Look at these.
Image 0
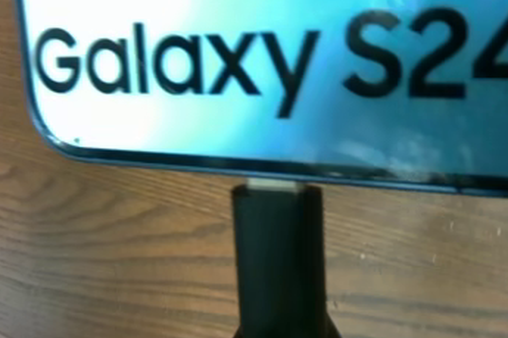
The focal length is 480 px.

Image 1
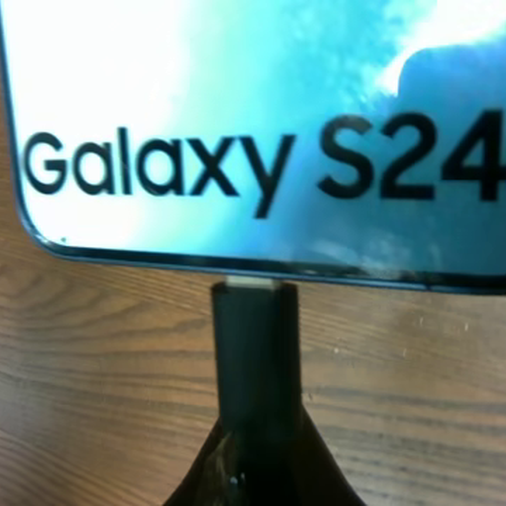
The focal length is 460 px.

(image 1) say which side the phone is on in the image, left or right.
Right
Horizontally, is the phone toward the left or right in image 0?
Right
